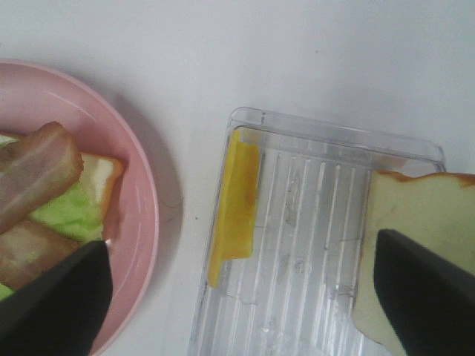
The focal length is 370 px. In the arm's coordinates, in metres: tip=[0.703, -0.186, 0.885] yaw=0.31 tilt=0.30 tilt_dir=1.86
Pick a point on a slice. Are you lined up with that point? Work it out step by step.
Slice: at (429, 208)
Where the gripper would land: (232, 207)
Error right in the image ≈ 0.101 m
Error up in the image ≈ 0.005 m
Image right, in the arm's axes = (cos(yaw), sin(yaw)) = (cos(0.31), sin(0.31)) = (0.952, 0.305)
Image up, in the arm's axes = (-sin(yaw), cos(yaw)) = (-0.305, 0.952)
Move = error right * image right + error up * image up = 0.101 * (0.952, 0.305) + 0.005 * (-0.305, 0.952) = (0.095, 0.036) m
Goal = tip + move = (0.703, -0.186) + (0.095, 0.036) = (0.798, -0.150) m
Length of the move = sqrt(0.095^2 + 0.036^2) = 0.102 m
Lined up (within 0.02 m)? 0.102 >= 0.02, so no
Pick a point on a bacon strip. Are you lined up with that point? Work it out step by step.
Bacon strip: at (40, 165)
Where the gripper would land: (232, 207)
Error right in the image ≈ -0.117 m
Error up in the image ≈ 0.023 m
Image right, in the arm's axes = (cos(yaw), sin(yaw)) = (cos(0.31), sin(0.31)) = (0.952, 0.305)
Image up, in the arm's axes = (-sin(yaw), cos(yaw)) = (-0.305, 0.952)
Move = error right * image right + error up * image up = -0.117 * (0.952, 0.305) + 0.023 * (-0.305, 0.952) = (-0.118, -0.014) m
Goal = tip + move = (0.703, -0.186) + (-0.118, -0.014) = (0.585, -0.200) m
Length of the move = sqrt((-0.118)^2 + (-0.014)^2) = 0.119 m
Lined up (within 0.02 m)? 0.119 >= 0.02, so no
